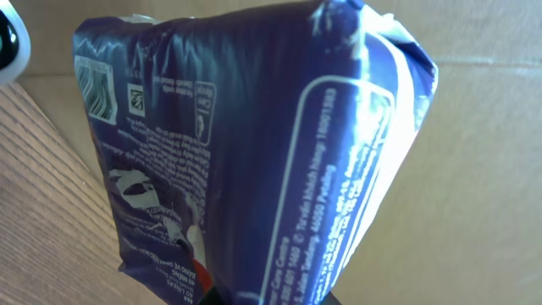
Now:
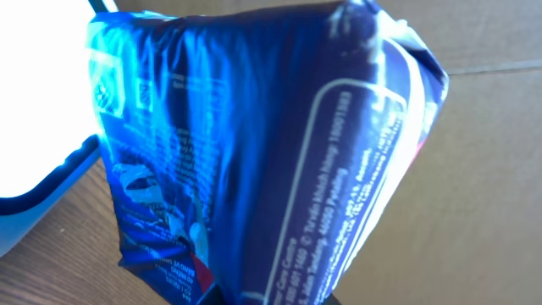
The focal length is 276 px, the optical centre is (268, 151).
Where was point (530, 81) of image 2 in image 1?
[446, 79]
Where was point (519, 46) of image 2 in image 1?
[433, 42]
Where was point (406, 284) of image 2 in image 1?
[351, 273]
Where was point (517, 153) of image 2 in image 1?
[441, 150]
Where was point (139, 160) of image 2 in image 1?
moved
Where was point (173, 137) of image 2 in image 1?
moved
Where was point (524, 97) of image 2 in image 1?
[442, 94]
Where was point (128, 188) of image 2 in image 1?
moved
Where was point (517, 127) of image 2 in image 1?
[438, 124]
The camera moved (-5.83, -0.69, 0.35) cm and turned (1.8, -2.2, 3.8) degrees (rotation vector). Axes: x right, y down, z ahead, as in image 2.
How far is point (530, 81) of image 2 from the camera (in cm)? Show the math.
In image 1: (446, 79)
Lens distortion: small
Corrected for the turn = (446, 79) rotated by (-1.8, 2.2, -3.8) degrees = (455, 74)
Shift in x = 455 − 530 = -75 px
Pixels from centre = 455 − 268 = 187 px
Depth = (focal length × move right − pixels from centre × move ahead) ÷ shift = (276 × (-5.83) − 187 × 0.35) ÷ (-75) = (-1609.08 − 65.45) ÷ (-75) = -1674.53 ÷ (-75) = 22.3 cm
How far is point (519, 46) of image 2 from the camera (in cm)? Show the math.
In image 1: (433, 42)
Lens distortion: small
Corrected for the turn = (433, 42) rotated by (-1.8, 2.2, -3.8) degrees = (438, 38)
Shift in x = 438 − 519 = -81 px
Pixels from centre = 438 − 268 = 170 px
Depth = (focal length × move right − pixels from centre × move ahead) ÷ shift = (276 × (-5.83) − 170 × 0.35) ÷ (-81) = (-1609.08 − 59.5) ÷ (-81) = -1668.58 ÷ (-81) = 20.6 cm
